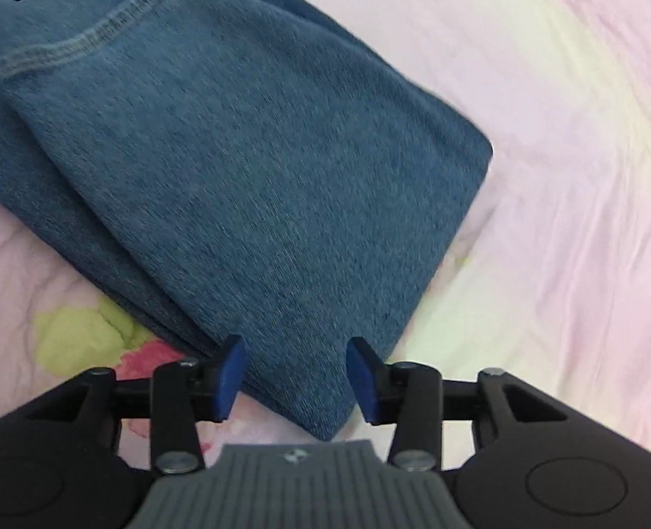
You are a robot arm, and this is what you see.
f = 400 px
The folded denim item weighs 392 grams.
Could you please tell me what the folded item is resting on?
The folded blue denim is on a pale pink patterned fabric.

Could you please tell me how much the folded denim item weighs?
The folded denim item weighs 392 grams.

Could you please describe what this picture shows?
A robotic gripper with two blue-tipped fingers is positioned at the edge of a folded piece of blue denim lying on a pale pink, patterned fabric.

Camera-to-surface at (597, 238) range? Reply in plain English.
28.9 cm or so.

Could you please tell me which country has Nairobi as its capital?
Kenya

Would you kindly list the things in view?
Folded blue denim, pink patterned fabric, black gripper

